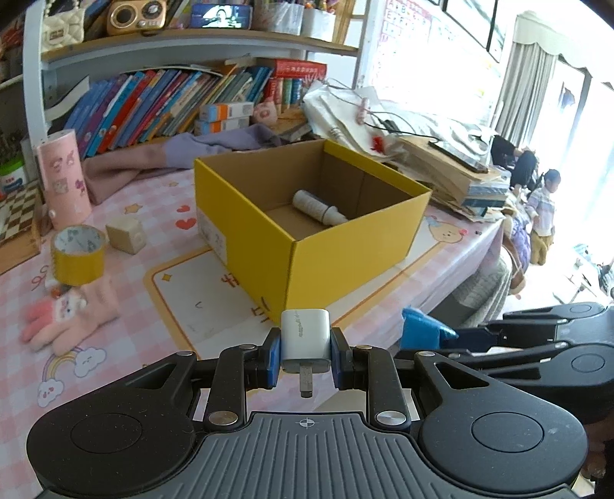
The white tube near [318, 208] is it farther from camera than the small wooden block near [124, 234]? Yep
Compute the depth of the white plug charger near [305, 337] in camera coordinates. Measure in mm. 129 mm
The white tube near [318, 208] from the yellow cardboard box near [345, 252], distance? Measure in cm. 18.4 cm
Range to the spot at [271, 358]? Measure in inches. 4.1 in
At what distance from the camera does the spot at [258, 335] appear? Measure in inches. 11.4 in
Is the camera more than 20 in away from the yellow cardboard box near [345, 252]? Nope
